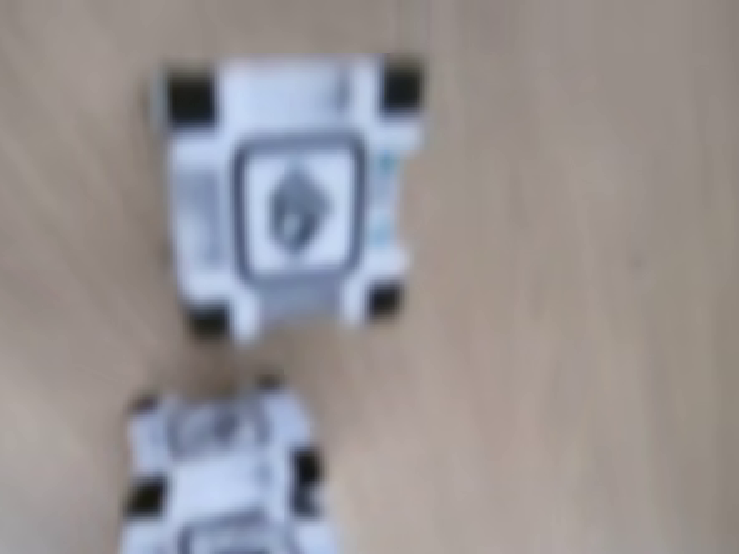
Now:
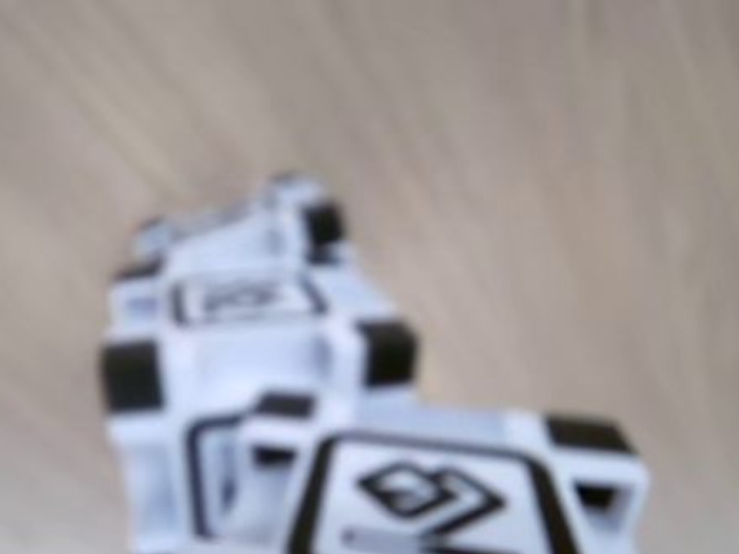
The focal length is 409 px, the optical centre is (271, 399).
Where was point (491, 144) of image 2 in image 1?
[592, 64]
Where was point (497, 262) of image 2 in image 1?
[568, 213]
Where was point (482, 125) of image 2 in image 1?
[587, 39]
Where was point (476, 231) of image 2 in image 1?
[553, 168]
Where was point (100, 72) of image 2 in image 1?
out of view
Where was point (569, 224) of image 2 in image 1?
[657, 185]
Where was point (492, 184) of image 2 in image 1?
[584, 114]
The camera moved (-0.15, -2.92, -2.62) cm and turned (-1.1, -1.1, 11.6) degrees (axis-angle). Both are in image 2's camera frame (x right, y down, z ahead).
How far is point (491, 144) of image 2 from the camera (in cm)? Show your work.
Match in image 1: (592, 64)
Lens distortion: small
Without the rotation = (592, 64) rotated by (1.1, 1.1, -11.6) degrees = (533, -15)
Parallax in y = -15 - 144 = -159 px
Pixels from centre = -15 - 399 = -414 px
Depth = (focal length * move down - pixels from centre * move ahead) / parallax = (409 * (-2.92) - (-414) * (-2.62)) / (-159) = (-1194.28 - 1084.68) / (-159) = -2278.96 / (-159) = 14.3 cm
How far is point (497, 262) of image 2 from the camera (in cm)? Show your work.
Match in image 1: (568, 213)
Lens distortion: small
Without the rotation = (568, 213) rotated by (1.1, 1.1, -11.6) degrees = (538, 143)
Parallax in y = 143 - 262 = -119 px
Pixels from centre = 143 - 399 = -256 px
Depth = (focal length * move down - pixels from centre * move ahead) / parallax = (409 * (-2.92) - (-256) * (-2.62)) / (-119) = (-1194.28 - 670.72) / (-119) = -1865 / (-119) = 15.7 cm
